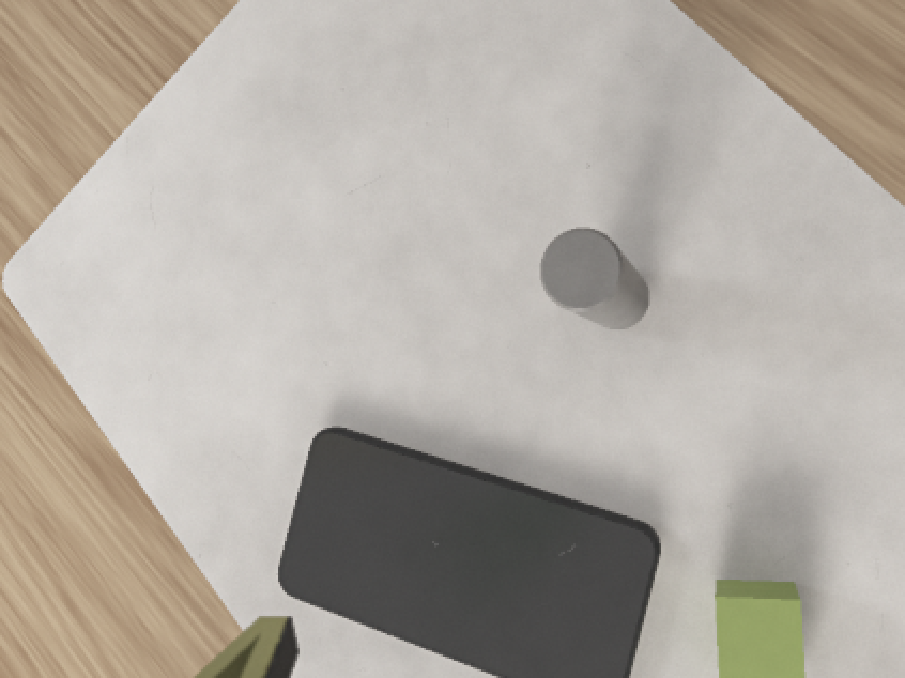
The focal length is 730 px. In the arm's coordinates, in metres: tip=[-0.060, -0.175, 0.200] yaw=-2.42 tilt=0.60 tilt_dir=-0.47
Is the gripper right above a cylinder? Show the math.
Cylinder: pixel (593, 279)
Going straight down, the gripper lands at: (680, 482)
Error right in the picture ~ -0.020 m
Error up in the picture ~ 0.065 m
Picture right, in the arm's axes = (cos(yaw), sin(yaw)) = (cos(-2.42), sin(-2.42)) = (-0.751, -0.661)
Picture up, in the arm's axes = (-sin(yaw), cos(yaw)) = (0.661, -0.751)
Move = error right * picture right + error up * picture up = -0.020 * (-0.751, -0.661) + 0.065 * (0.661, -0.751) = (0.058, -0.036) m
Goal = tip + move = (-0.060, -0.175) + (0.058, -0.036) = (-0.002, -0.211) m
Distance to move = sqrt(0.058**2 + (-0.036)**2) = 0.068 m
Lined up (within 0.02 m)? 0.068 >= 0.02, so no
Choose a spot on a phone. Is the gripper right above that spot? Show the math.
Phone: pixel (471, 567)
Going straight down, the gripper lands at: (680, 482)
Error right in the picture ~ -0.077 m
Error up in the picture ~ -0.035 m
Picture right, in the arm's axes = (cos(yaw), sin(yaw)) = (cos(-2.42), sin(-2.42)) = (-0.751, -0.661)
Picture up, in the arm's axes = (-sin(yaw), cos(yaw)) = (0.661, -0.751)
Move = error right * picture right + error up * picture up = -0.077 * (-0.751, -0.661) + (-0.035) * (0.661, -0.751) = (0.035, 0.077) m
Goal = tip + move = (-0.060, -0.175) + (0.035, 0.077) = (-0.025, -0.098) m
Distance to move = sqrt(0.035**2 + 0.077**2) = 0.085 m
Lined up (within 0.02 m)? 0.085 >= 0.02, so no
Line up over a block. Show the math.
Block: pixel (760, 642)
Going straight down, the gripper lands at: (680, 482)
Error right in the picture ~ 0.027 m
Error up in the picture ~ -0.048 m
Picture right, in the arm's axes = (cos(yaw), sin(yaw)) = (cos(-2.42), sin(-2.42)) = (-0.751, -0.661)
Picture up, in the arm's axes = (-sin(yaw), cos(yaw)) = (0.661, -0.751)
Move = error right * picture right + error up * picture up = 0.027 * (-0.751, -0.661) + (-0.048) * (0.661, -0.751) = (-0.052, 0.018) m
Goal = tip + move = (-0.060, -0.175) + (-0.052, 0.018) = (-0.112, -0.157) m
Distance to move = sqrt((-0.052)**2 + 0.018**2) = 0.055 m
Lined up already (within 0.02 m)? 0.055 >= 0.02, so no
